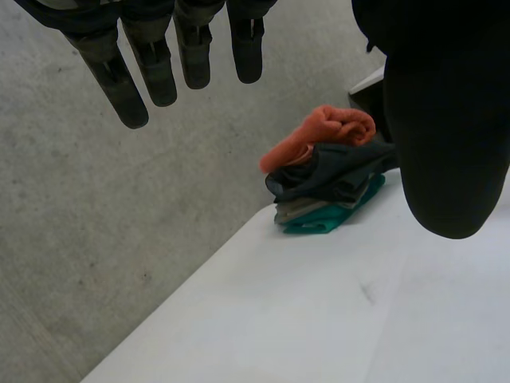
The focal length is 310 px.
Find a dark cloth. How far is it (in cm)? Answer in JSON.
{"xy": [339, 169], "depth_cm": 55.1}
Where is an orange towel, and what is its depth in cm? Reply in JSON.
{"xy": [330, 124], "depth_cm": 57.6}
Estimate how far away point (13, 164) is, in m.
0.589
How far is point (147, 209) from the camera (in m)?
0.756
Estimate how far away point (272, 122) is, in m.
1.170
